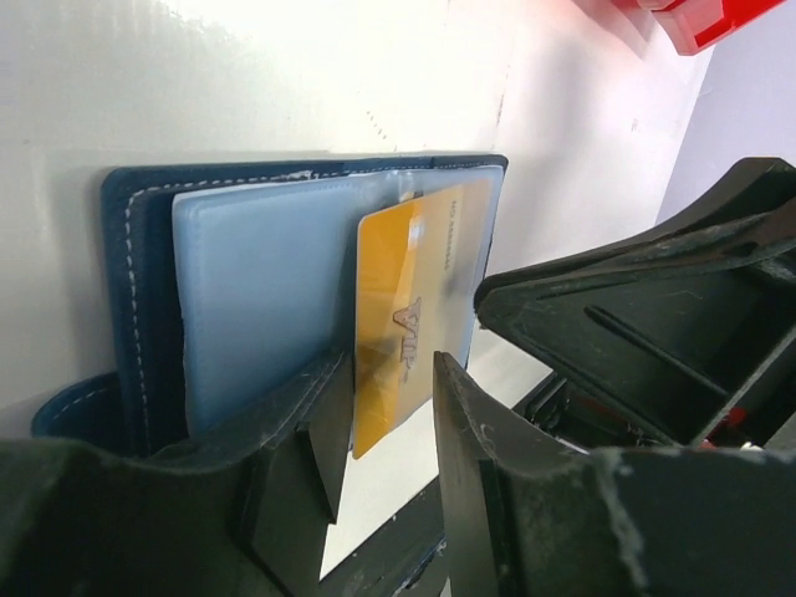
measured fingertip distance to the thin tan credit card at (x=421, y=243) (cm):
3.7
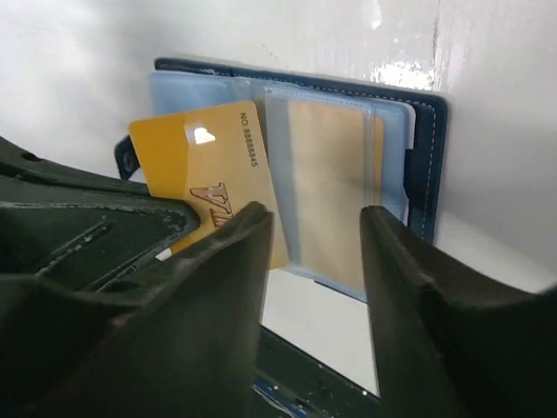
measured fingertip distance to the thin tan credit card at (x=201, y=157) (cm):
6.3
